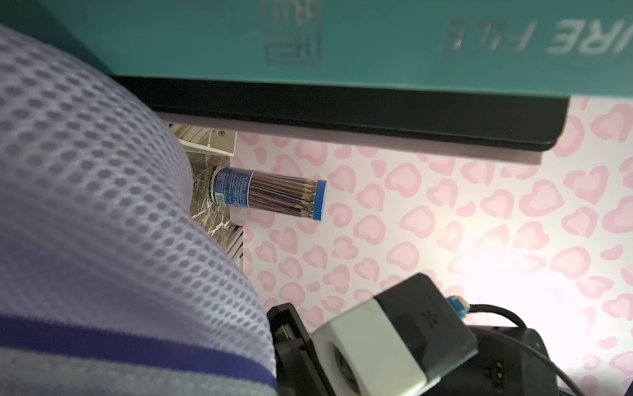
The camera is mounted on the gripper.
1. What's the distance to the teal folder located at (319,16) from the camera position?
6.6 cm
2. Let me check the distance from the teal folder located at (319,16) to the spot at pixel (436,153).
11.1 cm
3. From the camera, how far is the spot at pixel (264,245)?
81.2 cm
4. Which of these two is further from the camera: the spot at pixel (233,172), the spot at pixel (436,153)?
The spot at pixel (233,172)
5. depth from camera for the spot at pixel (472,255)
75.8 cm
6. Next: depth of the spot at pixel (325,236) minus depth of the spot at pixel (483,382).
59.0 cm
